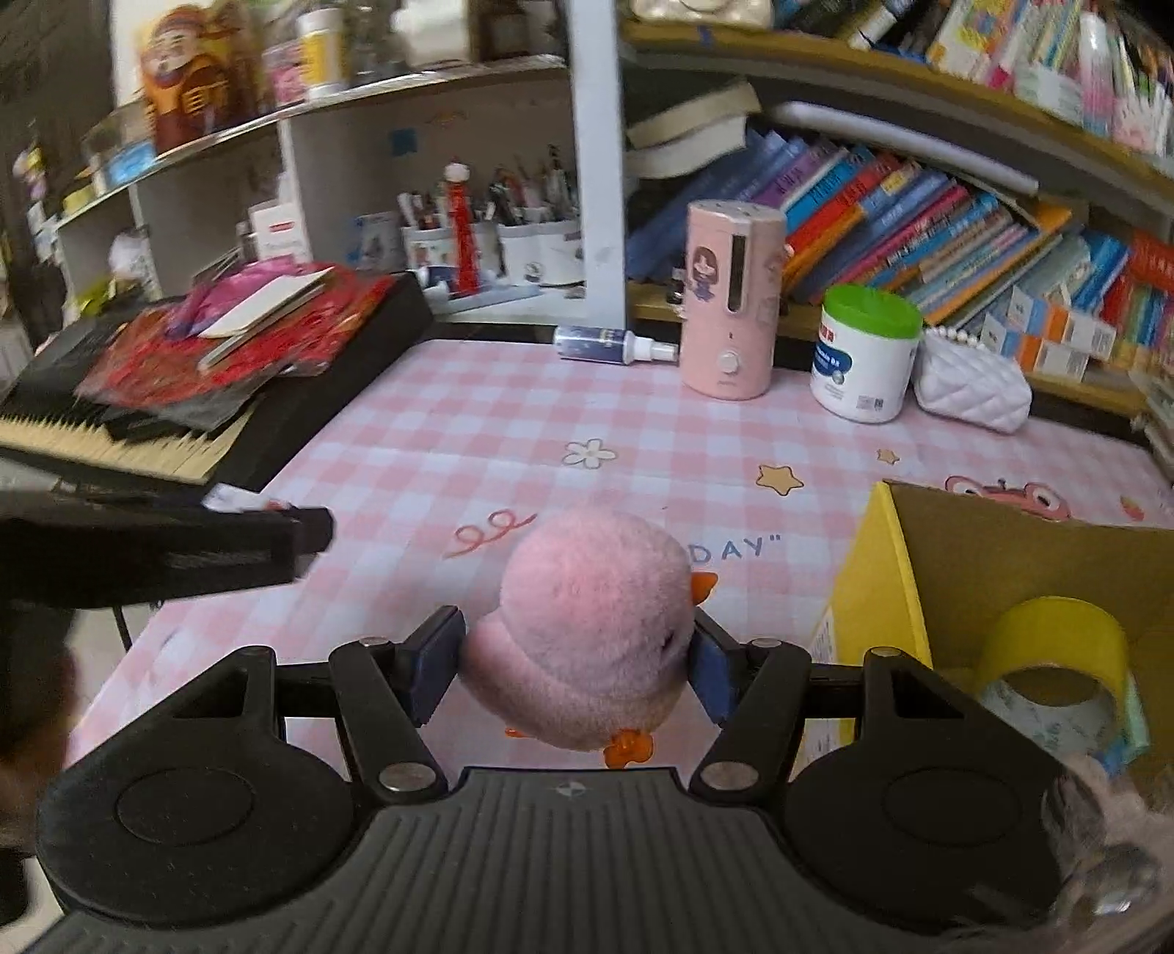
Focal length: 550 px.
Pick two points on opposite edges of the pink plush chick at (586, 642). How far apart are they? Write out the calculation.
Actual span ≈ 5.8 cm
Edge pixels: (532, 738), (653, 524)
Apparent span = √((653 − 532)² + (738 − 524)²) = 246 px
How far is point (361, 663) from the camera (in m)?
0.087
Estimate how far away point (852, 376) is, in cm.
40.7
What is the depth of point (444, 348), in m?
0.575
